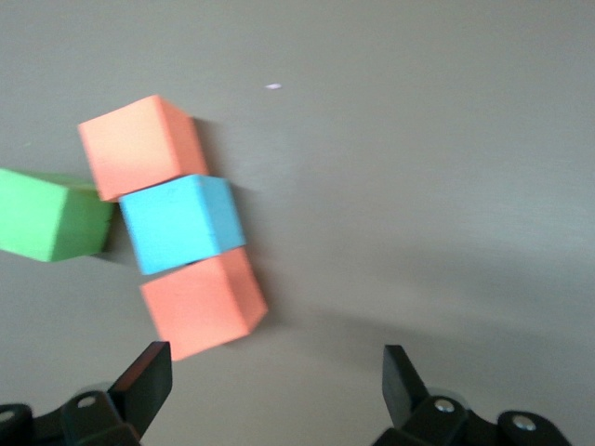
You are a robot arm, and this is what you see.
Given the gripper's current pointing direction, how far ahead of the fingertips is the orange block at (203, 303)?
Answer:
about 9.0 cm
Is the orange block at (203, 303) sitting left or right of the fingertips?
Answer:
left
